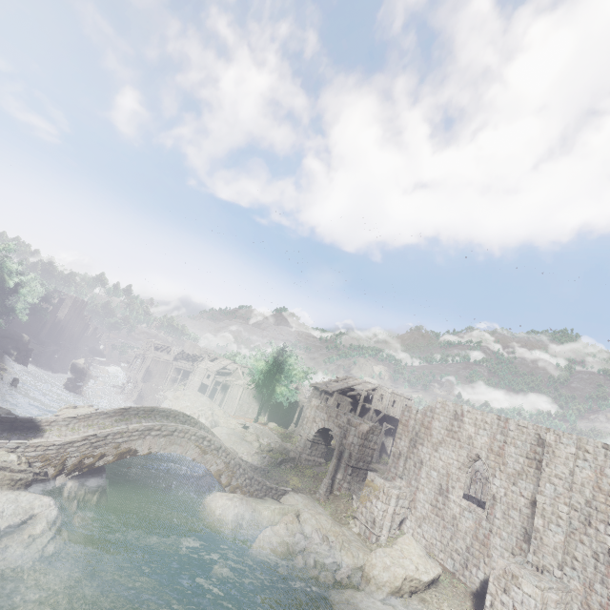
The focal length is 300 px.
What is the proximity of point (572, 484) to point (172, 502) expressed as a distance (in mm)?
23159

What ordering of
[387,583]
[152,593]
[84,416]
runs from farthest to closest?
[84,416] > [387,583] > [152,593]

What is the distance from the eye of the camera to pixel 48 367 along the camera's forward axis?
51.8 m

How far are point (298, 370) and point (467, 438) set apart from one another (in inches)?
1195

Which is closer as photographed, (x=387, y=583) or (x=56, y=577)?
(x=56, y=577)

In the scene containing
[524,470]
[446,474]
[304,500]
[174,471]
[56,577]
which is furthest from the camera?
[174,471]

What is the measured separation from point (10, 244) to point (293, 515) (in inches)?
1708

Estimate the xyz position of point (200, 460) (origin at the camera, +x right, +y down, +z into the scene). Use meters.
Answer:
(-6.84, 10.22, 20.00)

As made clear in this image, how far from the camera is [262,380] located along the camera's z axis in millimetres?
45344

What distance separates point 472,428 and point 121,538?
2139 centimetres

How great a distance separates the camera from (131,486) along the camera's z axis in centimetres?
2039

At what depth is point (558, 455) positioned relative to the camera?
16.5m

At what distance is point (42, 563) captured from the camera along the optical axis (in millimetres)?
11977

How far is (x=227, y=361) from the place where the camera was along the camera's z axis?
6906 centimetres

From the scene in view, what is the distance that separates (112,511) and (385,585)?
1520 centimetres

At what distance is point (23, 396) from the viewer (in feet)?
96.0

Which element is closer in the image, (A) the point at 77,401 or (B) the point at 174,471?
(B) the point at 174,471

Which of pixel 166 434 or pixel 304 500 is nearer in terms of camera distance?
pixel 166 434

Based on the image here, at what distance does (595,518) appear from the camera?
1468 cm

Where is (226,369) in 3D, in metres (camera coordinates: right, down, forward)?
(-18.42, 15.07, 71.44)

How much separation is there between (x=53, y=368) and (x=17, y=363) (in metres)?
13.6

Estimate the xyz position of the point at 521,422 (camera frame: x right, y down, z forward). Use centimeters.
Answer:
(1316, 715, 1852)

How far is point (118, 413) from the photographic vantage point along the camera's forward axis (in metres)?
20.5
